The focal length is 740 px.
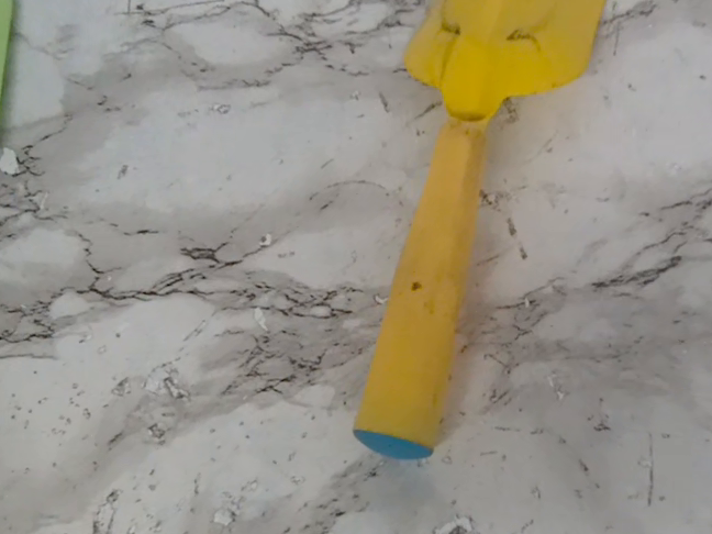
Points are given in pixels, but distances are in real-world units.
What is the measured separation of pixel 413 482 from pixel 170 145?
0.535ft

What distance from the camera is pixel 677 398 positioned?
216 millimetres

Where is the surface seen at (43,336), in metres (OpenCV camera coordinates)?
(-0.112, 0.026, 0.287)

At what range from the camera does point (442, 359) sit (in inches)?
8.74

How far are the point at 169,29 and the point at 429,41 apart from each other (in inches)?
4.98

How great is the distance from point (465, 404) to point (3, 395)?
0.17 meters

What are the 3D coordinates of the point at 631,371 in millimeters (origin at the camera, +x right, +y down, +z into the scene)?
(88, 31, 224)

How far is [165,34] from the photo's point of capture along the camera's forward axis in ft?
1.11

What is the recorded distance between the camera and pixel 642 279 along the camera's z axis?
236mm

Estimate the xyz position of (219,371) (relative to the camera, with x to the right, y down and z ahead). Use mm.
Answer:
(-46, 35, 262)

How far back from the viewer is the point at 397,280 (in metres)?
0.23

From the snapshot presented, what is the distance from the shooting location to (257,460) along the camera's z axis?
9.61 inches

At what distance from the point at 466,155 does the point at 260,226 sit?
8.5 cm

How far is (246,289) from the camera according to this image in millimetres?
274

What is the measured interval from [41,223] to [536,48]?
19.9 cm

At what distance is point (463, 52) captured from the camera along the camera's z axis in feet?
0.83

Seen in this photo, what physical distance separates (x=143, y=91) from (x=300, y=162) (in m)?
0.08

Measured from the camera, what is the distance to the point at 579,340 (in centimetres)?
23.3
